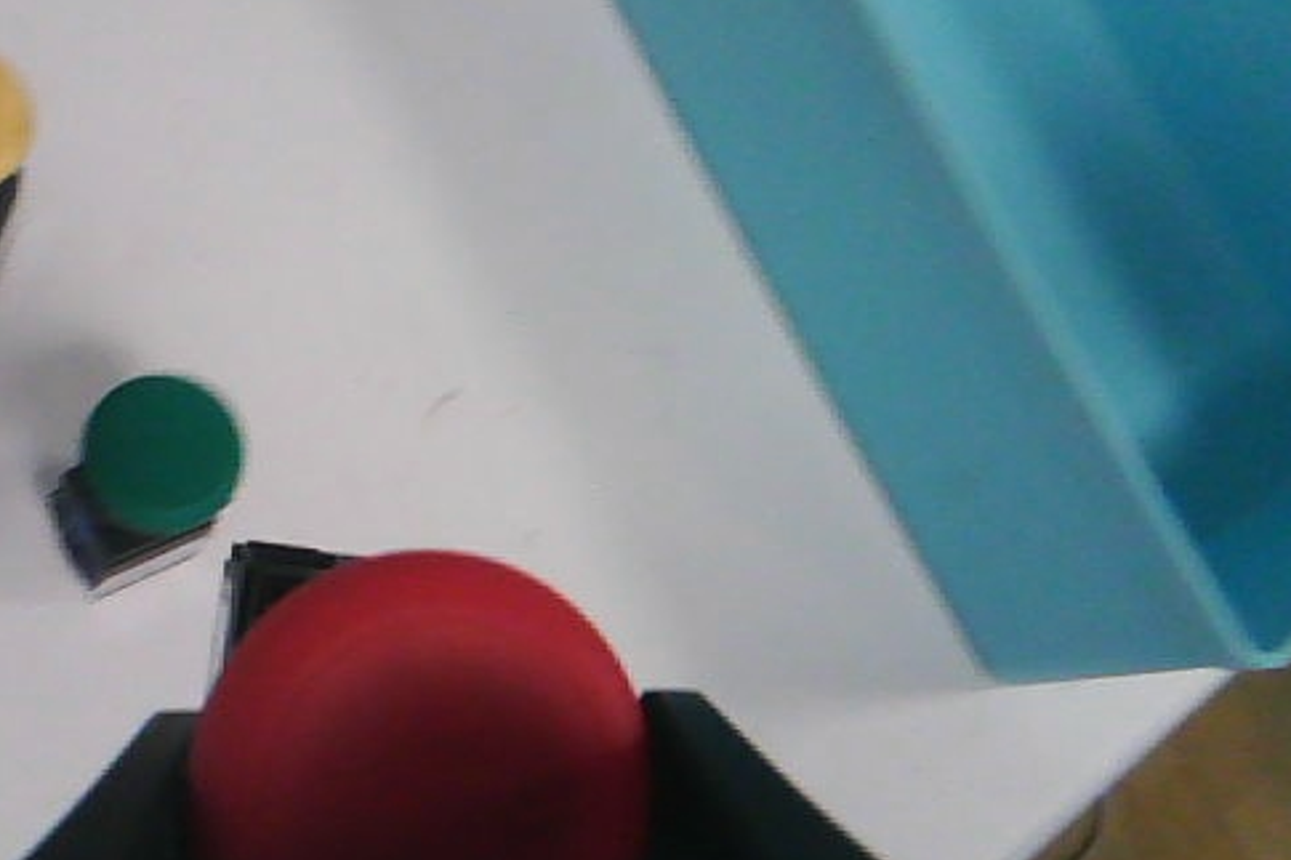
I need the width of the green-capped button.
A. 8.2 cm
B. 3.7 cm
B.
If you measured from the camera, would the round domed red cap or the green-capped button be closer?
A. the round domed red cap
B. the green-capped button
A.
